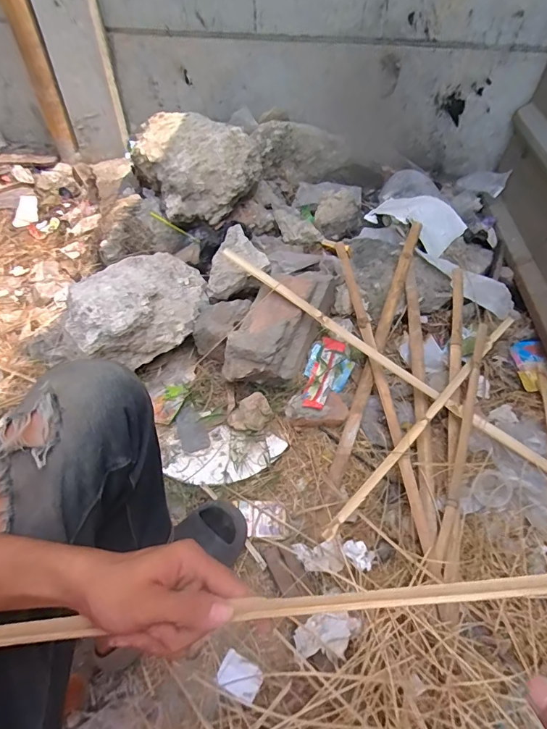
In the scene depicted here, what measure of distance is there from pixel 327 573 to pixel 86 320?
65.5 cm

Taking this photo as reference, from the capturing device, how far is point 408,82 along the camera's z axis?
1229mm

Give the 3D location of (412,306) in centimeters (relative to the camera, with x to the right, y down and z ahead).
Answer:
(35.6, -15.0, 104.4)

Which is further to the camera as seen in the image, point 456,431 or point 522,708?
point 456,431

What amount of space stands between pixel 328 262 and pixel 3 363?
84.7cm

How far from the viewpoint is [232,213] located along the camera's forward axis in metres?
1.172

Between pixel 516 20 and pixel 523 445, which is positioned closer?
pixel 523 445

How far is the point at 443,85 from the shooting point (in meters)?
1.221

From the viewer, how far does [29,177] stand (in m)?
1.364

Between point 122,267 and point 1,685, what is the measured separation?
78.9 centimetres

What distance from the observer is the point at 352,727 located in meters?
0.607

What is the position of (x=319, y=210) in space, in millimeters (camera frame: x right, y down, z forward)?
(141, -477, 1242)

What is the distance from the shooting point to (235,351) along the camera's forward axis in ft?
2.862

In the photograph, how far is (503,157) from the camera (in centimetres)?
130.2

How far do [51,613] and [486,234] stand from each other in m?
1.345

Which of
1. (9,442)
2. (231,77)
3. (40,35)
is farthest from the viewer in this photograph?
(231,77)

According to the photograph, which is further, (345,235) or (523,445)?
(345,235)

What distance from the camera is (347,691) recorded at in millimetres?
628

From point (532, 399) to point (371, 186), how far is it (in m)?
0.855

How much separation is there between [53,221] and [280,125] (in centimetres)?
78.6

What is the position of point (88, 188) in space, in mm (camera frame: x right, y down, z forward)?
(-626, -597, 1355)

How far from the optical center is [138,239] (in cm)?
110.5

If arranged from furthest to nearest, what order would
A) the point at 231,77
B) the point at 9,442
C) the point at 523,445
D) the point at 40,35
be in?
the point at 231,77 → the point at 40,35 → the point at 523,445 → the point at 9,442
